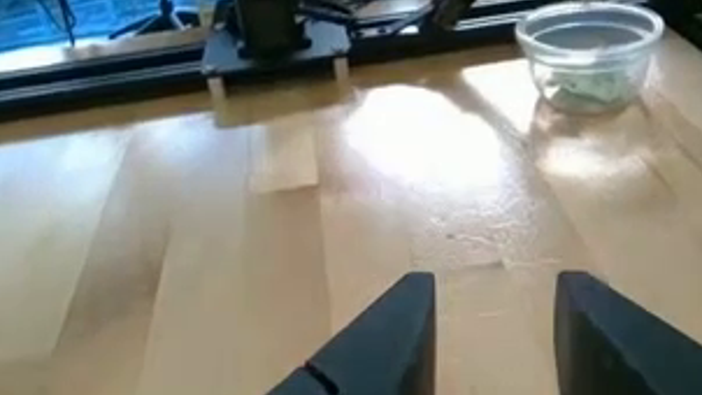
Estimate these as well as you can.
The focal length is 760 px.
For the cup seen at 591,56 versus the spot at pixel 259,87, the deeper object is the spot at pixel 259,87.
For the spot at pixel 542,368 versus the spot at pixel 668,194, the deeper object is the spot at pixel 668,194.
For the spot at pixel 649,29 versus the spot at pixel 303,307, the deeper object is the spot at pixel 649,29.
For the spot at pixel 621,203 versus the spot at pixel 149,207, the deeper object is the spot at pixel 149,207.
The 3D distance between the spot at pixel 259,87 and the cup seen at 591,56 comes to 10 in.
